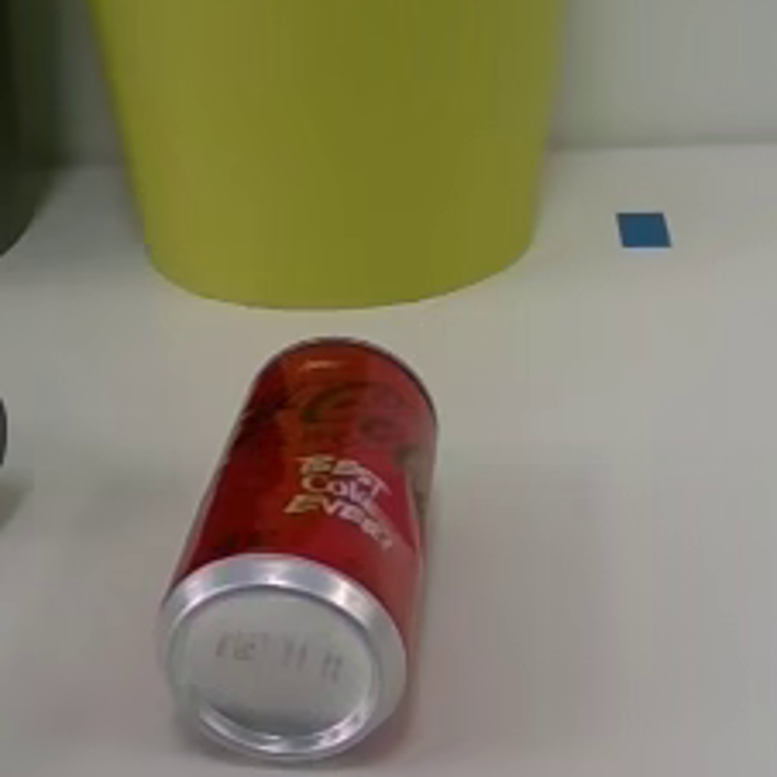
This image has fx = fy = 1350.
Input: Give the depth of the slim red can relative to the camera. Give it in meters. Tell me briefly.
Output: Around 0.269 metres.
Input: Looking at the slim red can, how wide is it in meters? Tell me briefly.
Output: Best guess: 0.050 metres.
